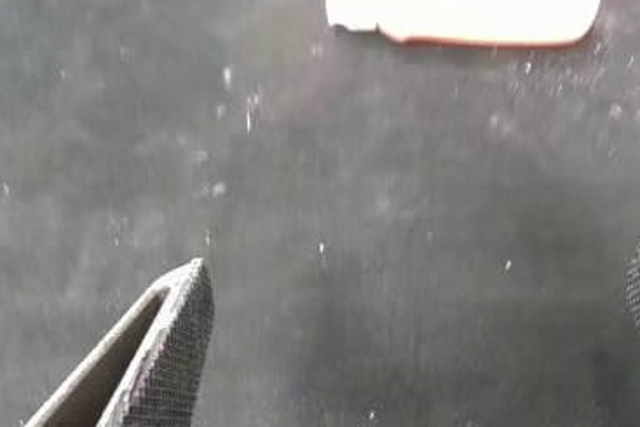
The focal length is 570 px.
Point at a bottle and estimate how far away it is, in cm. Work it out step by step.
Location: (464, 9)
Edges: (326, 13), (595, 13)
Apparent size = 595 - 326 = 269 px
Physical size ~ 11.7 cm
Depth = focal length * physical size / apparent size = 570 * 11.7 / 269 = 24.8 cm
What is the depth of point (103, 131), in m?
0.24
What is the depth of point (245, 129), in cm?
24.1
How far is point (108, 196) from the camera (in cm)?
23.0
